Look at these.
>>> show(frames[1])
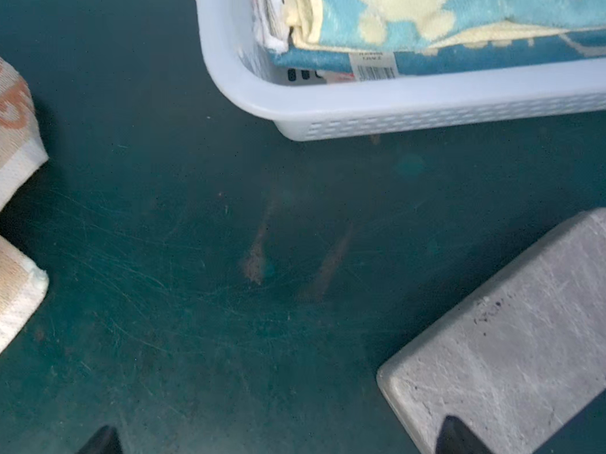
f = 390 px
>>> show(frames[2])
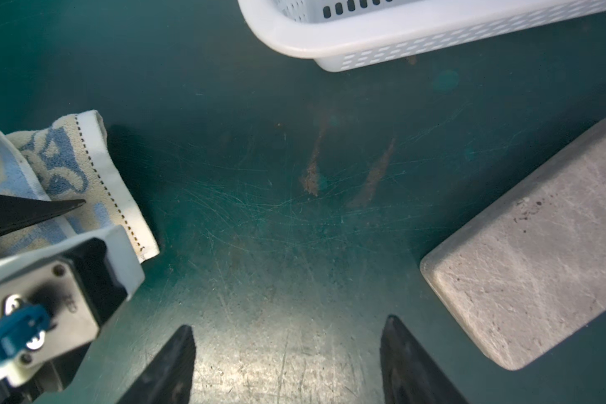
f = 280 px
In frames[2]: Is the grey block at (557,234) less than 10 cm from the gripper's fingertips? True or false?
false

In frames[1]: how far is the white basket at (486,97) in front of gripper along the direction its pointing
Something like 11.5 cm.

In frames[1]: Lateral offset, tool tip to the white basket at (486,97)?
Maybe 10.2 cm right.

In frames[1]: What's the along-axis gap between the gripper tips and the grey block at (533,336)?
9.1 cm ahead.

